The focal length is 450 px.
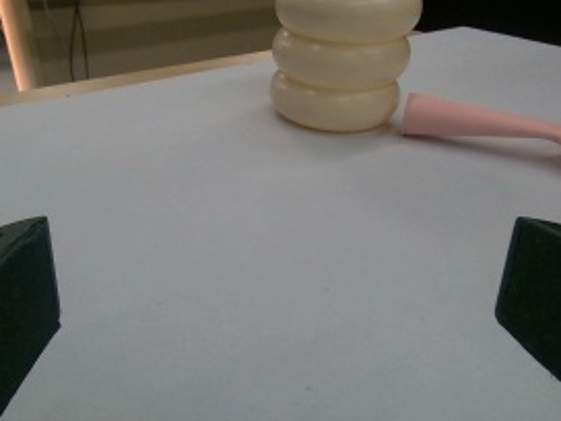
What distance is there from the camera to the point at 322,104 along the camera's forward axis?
0.334 m

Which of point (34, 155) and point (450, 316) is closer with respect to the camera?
point (450, 316)

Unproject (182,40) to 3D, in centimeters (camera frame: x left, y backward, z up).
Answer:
(33.1, -149.0, 57.1)

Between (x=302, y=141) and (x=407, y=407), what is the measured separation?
0.708 feet

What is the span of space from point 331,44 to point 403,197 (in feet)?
0.390

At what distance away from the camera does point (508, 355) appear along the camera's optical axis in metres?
0.183

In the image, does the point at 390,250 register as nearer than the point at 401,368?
No

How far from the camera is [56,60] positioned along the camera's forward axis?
1.387 m

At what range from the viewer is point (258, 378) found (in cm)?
16.2

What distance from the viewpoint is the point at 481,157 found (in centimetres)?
33.4

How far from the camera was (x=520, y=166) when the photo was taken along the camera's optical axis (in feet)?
1.073

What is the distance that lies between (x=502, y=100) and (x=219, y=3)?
1.259m

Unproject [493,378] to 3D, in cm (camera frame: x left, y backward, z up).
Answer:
(-7.8, -17.3, -6.2)

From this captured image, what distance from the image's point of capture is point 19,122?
0.331m

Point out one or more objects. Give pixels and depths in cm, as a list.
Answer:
- cream ribbed holder (347, 54): 31.6 cm

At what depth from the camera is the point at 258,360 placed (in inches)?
6.65

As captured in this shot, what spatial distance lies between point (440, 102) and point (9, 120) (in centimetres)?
32.9

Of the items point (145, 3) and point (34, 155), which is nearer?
point (34, 155)
